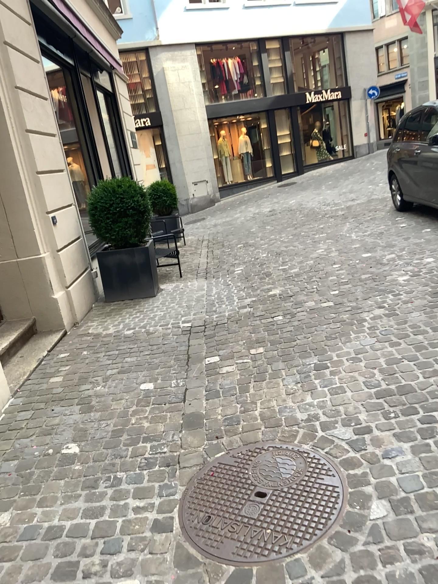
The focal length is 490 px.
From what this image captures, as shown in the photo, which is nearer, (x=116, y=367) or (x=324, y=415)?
(x=324, y=415)

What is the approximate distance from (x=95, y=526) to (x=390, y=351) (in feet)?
6.30

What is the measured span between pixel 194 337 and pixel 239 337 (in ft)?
1.35

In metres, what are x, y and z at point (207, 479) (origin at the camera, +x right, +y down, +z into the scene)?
(-0.05, 0.89, 2.24)

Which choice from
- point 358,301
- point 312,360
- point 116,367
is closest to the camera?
point 312,360

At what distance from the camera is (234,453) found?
2357mm

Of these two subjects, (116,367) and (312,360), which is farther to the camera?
(116,367)

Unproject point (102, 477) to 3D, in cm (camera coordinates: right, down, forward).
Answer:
(-55, 92, 233)

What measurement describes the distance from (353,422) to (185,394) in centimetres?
108

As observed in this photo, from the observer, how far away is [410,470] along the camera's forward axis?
1987 millimetres

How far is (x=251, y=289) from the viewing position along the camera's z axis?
4.92 metres

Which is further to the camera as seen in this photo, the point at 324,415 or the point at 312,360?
the point at 312,360

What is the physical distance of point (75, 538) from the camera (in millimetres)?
1978

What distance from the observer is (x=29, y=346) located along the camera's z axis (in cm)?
424

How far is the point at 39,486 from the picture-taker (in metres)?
2.32

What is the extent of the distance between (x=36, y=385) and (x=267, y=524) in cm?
215

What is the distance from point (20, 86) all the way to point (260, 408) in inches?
144

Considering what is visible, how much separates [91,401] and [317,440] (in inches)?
59.1

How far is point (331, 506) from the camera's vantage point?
1.90 meters

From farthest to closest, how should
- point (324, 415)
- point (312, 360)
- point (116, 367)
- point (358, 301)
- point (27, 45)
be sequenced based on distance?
1. point (27, 45)
2. point (358, 301)
3. point (116, 367)
4. point (312, 360)
5. point (324, 415)

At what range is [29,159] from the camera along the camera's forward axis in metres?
4.44

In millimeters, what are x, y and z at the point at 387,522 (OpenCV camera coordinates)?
(620, 864, 1775)

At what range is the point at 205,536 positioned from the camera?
190cm
